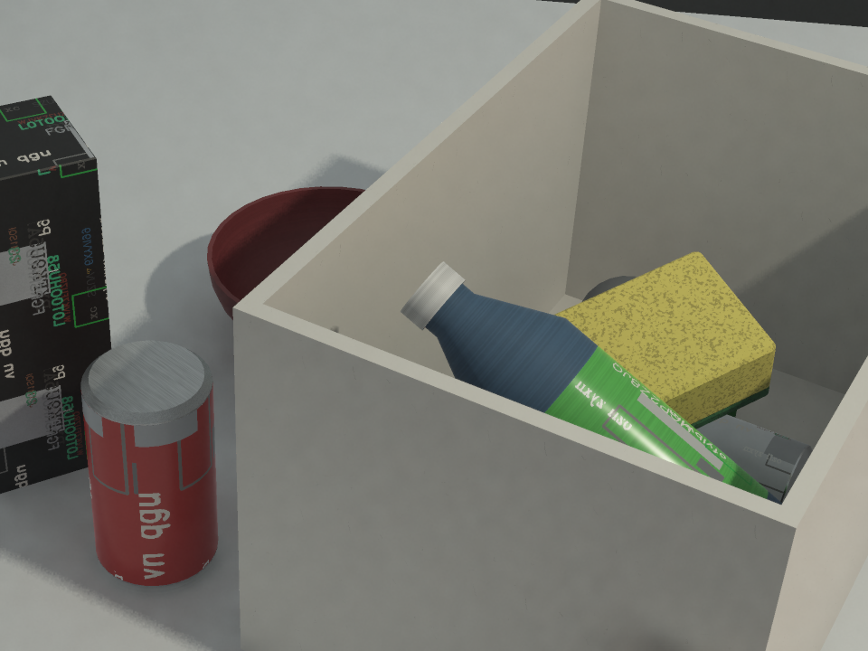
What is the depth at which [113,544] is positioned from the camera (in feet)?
2.930

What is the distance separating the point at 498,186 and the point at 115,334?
282 millimetres

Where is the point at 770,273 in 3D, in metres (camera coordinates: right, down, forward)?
(0.208, -0.032, 1.048)

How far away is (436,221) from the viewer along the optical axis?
89.5 centimetres

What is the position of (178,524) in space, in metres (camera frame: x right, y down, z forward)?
(-0.133, 0.103, 0.883)

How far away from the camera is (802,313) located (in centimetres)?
105.2

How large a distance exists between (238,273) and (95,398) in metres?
0.266

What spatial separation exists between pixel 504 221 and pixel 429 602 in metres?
0.279

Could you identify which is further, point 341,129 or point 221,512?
point 341,129

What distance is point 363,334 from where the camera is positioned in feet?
2.822

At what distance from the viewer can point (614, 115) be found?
1045 millimetres

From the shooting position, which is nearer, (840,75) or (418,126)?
(840,75)

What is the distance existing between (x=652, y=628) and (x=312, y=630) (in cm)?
19.5

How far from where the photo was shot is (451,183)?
89.6 centimetres

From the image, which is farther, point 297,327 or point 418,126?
point 418,126

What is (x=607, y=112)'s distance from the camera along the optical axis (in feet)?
3.433

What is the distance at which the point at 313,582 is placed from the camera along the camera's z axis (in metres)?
0.820
